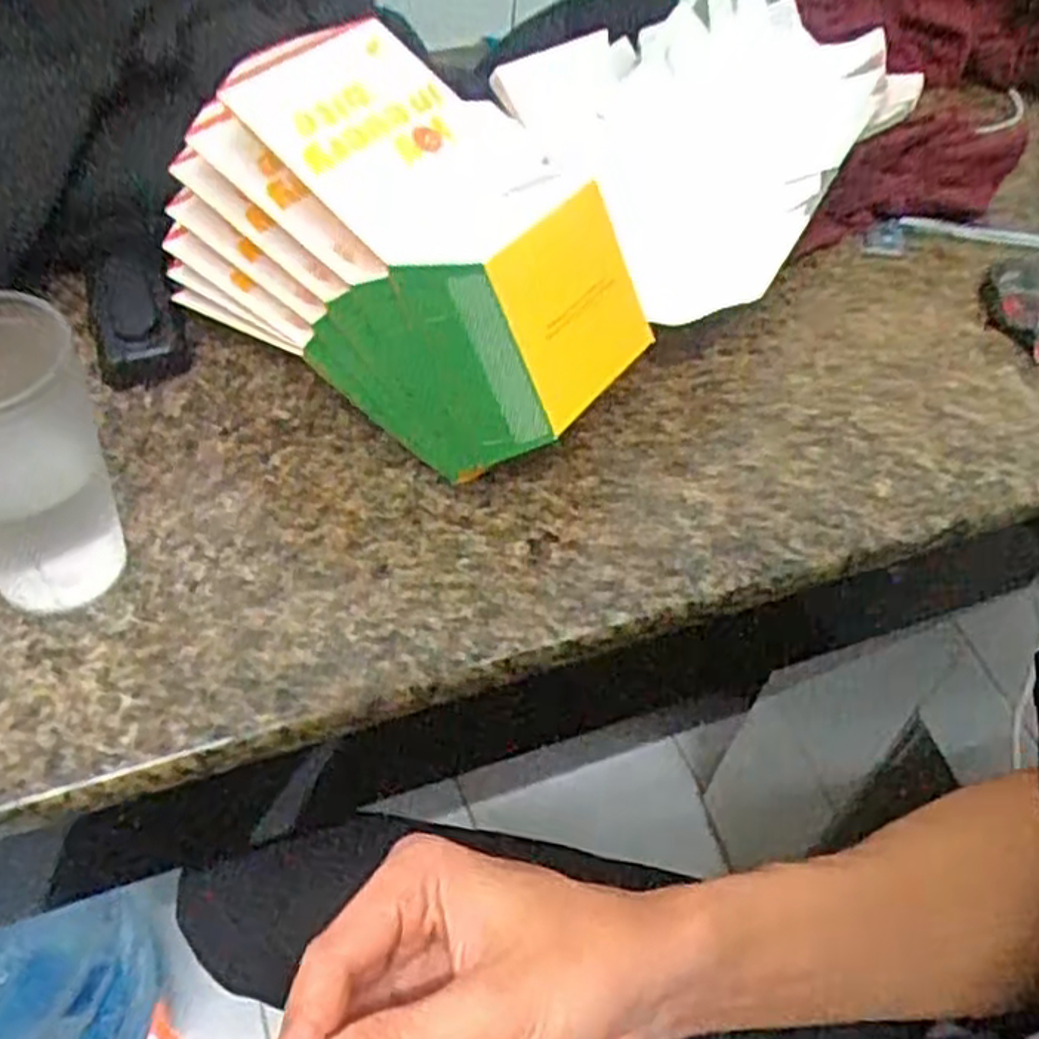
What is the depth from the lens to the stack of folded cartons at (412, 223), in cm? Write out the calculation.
Opposite edges: (210, 100), (607, 390)
True size parallel to the image plane ≈ 25.5 cm
Size in the image = √((607 − 210)² + (390 − 100)²) = 492 px
Focal length ≈ 960 px
Distance = focal length × true size ÷ size in the image = 960 × 25.5 ÷ 492 = 49.8 cm
